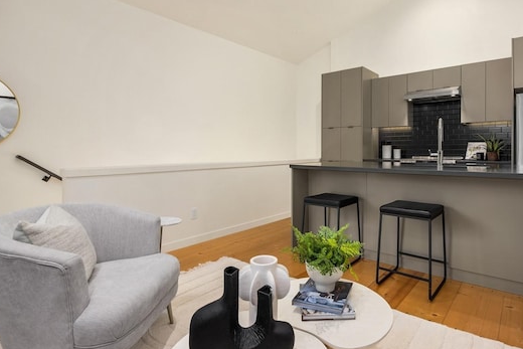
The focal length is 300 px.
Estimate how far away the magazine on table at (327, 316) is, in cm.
123.5
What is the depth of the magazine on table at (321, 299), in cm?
130.4
